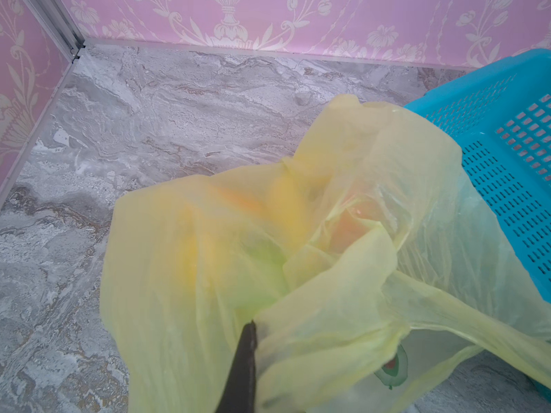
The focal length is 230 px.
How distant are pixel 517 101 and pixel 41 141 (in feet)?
2.324

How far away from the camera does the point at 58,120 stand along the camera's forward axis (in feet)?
1.116

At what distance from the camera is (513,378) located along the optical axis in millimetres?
275

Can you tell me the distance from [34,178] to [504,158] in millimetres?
699

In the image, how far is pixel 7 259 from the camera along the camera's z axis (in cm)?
26.3

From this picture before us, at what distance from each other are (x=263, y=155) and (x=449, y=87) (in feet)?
0.776

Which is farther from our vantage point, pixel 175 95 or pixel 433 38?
pixel 433 38

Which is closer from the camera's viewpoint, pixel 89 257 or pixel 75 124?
pixel 89 257

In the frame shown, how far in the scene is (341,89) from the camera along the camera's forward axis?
0.412m

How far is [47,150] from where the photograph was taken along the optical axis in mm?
320

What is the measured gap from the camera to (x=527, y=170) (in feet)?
1.237

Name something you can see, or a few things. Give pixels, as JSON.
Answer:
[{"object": "thin translucent pale-yellow plastic bag", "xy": [376, 179]}]

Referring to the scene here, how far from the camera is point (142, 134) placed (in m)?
0.345

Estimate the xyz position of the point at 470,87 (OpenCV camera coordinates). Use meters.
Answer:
(0.231, -0.133, 0.293)

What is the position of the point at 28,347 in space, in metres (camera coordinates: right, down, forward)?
(-0.271, 0.144, 0.235)

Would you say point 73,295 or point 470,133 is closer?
point 73,295

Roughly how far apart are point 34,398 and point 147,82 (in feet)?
1.375

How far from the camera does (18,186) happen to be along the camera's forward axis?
0.297 metres
